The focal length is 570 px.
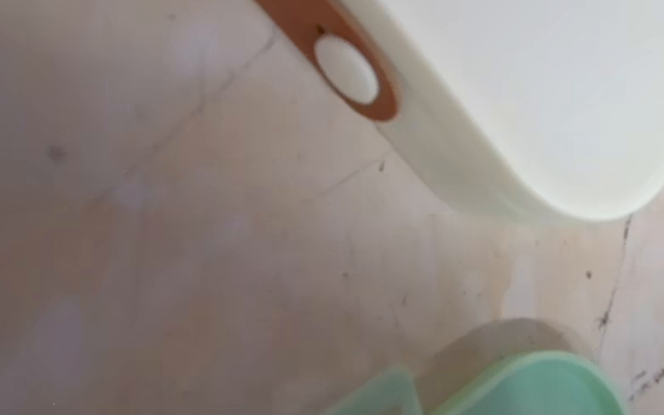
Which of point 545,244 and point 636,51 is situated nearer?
point 636,51

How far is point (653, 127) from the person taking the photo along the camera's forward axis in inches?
3.67

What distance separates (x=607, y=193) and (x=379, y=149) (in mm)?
41

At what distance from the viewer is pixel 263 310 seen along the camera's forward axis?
97 millimetres

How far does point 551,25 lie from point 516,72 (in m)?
0.011

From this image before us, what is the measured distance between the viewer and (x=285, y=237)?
9.9cm

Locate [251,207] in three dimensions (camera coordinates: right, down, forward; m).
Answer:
(-0.011, 0.000, 0.097)

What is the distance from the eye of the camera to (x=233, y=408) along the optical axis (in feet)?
0.311

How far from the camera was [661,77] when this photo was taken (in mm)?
94

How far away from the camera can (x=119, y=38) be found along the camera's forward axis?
0.303 feet

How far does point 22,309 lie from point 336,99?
0.053m

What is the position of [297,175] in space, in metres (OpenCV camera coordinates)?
(-0.004, -0.005, 0.100)

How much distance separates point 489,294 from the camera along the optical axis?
11.2cm

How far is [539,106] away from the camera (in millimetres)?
85

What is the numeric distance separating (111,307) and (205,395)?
0.018 metres

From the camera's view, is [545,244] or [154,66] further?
[545,244]

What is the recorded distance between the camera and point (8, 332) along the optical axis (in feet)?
0.284

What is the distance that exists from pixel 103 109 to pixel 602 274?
0.335ft

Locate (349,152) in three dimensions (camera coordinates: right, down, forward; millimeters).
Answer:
(4, -9, 103)

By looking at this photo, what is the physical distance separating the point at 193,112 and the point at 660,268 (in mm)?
111
